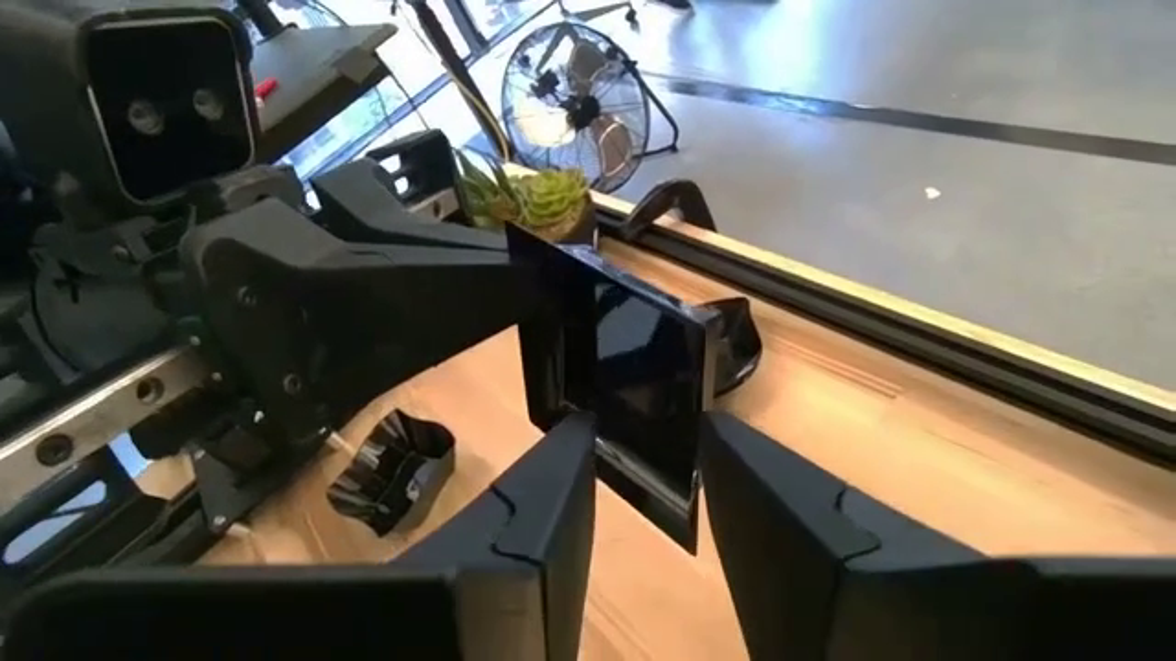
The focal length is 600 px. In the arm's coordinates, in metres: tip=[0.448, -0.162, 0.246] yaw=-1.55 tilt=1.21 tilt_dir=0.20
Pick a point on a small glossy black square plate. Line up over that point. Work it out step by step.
Small glossy black square plate: at (633, 375)
Spot straight below the gripper: (675, 459)
Gap right in the picture ≈ -0.004 m
Gap up in the picture ≈ 0.015 m
Picture right, in the arm's axes = (cos(yaw), sin(yaw)) = (cos(-1.55), sin(-1.55)) = (0.021, -1.000)
Picture up, in the arm's axes = (-sin(yaw), cos(yaw)) = (1.000, 0.021)
Move = gap right · picture right + gap up · picture up = -0.004 · (0.021, -1.000) + 0.015 · (1.000, 0.021) = (0.015, 0.004) m
Target = tip + move = (0.448, -0.162) + (0.015, 0.004) = (0.463, -0.158) m
Distance to move = √(0.015² + 0.004²) = 0.016 m
Lined up to begin with (within 0.02 m)? 0.016 < 0.02, so yes
